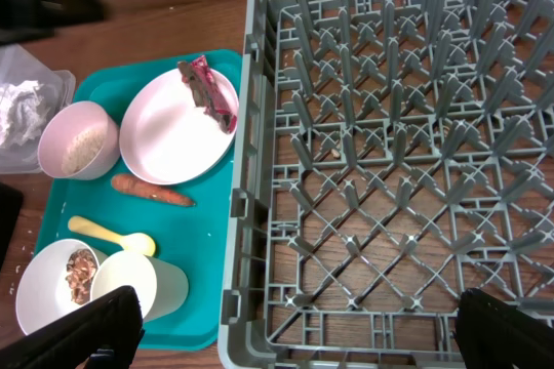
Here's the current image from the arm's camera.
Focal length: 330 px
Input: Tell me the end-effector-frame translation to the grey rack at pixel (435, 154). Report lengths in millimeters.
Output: 154 right, 55 down and 284 forward
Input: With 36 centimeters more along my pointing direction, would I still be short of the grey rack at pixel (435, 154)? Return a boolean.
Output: False
